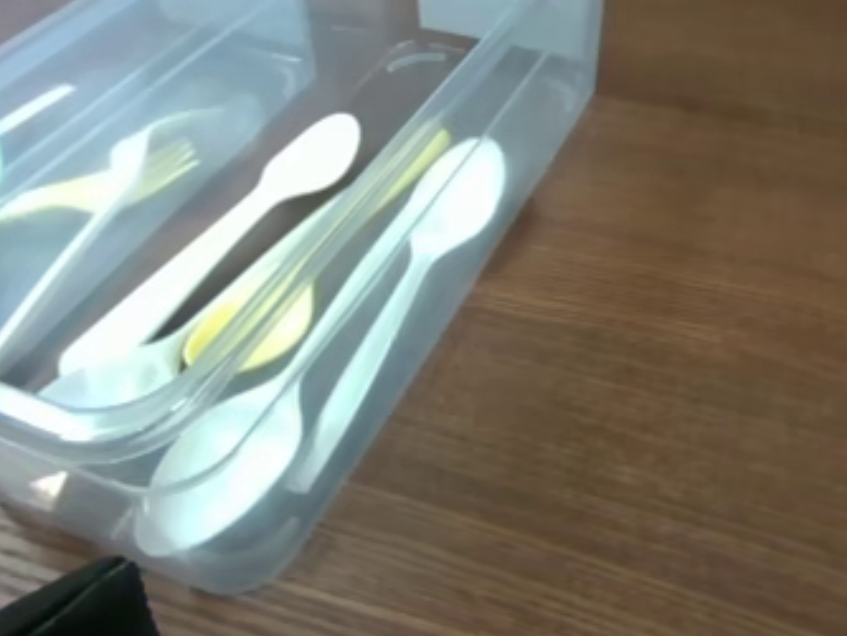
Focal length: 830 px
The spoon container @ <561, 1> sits 0.308m from the camera.
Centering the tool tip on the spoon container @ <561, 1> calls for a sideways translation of 0.003m right.
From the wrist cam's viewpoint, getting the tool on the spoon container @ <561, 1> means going up.
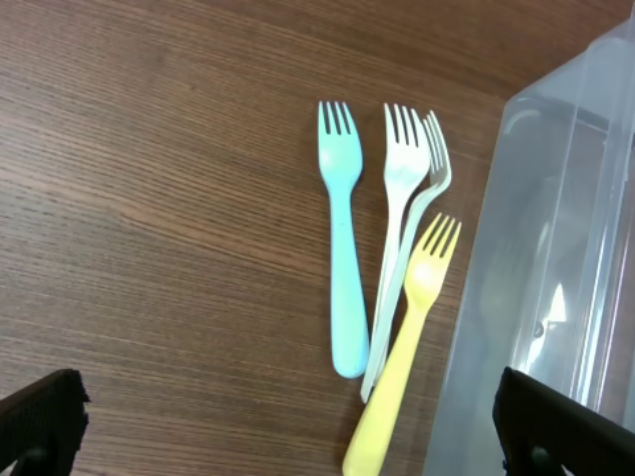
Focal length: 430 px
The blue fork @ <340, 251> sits 0.244m from the camera.
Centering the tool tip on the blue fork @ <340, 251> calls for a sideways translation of 0.028m right.
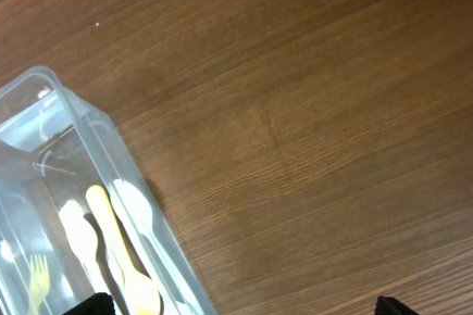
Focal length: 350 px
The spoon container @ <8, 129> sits 0.356m from the camera.
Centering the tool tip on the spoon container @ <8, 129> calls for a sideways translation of 0.241m left.
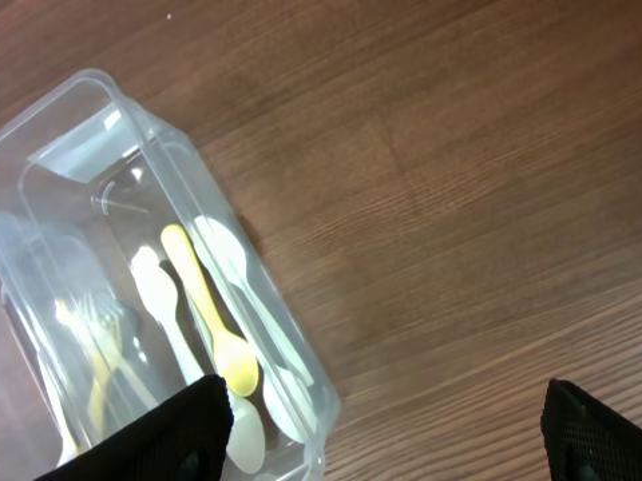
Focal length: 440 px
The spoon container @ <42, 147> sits 0.326m from the camera.
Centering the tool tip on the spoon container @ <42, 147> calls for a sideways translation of 0.263m left.
